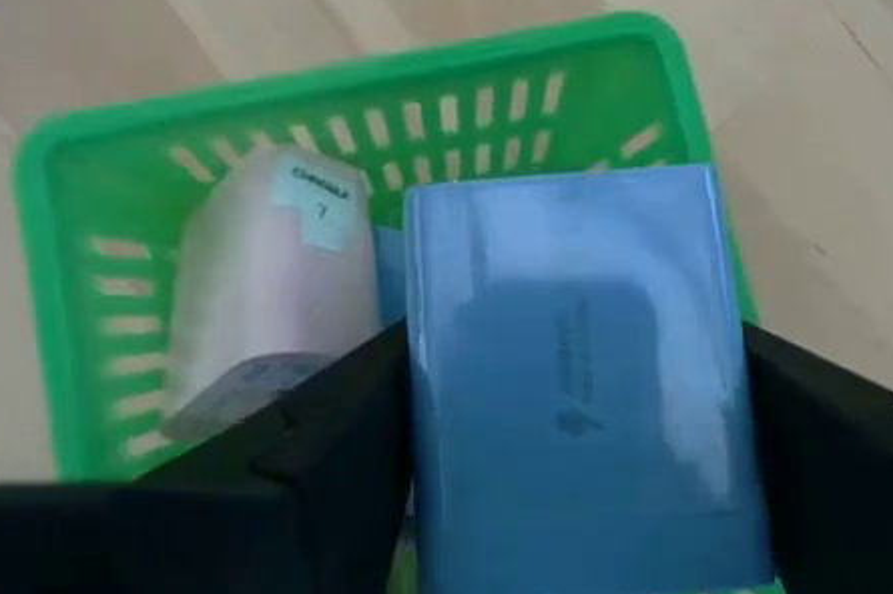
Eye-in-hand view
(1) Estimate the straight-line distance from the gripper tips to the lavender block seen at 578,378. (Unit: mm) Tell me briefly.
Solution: It measures 25 mm.
